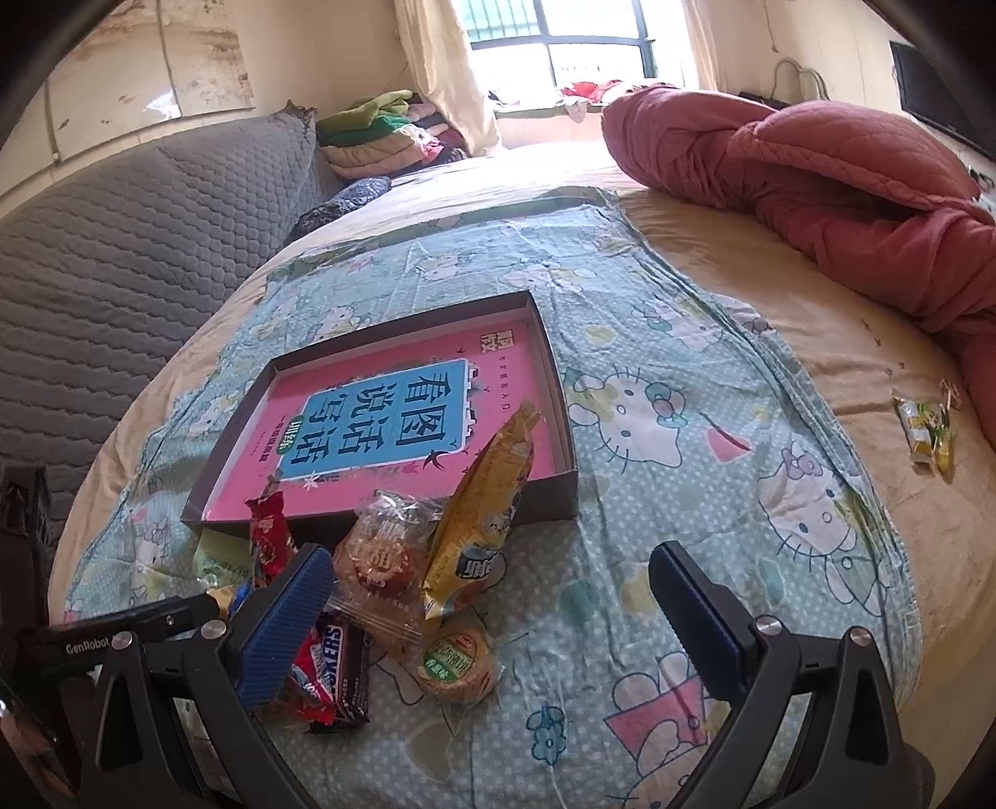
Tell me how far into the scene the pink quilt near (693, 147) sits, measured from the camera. 0.482 m
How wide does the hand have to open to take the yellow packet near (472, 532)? 0.030 m
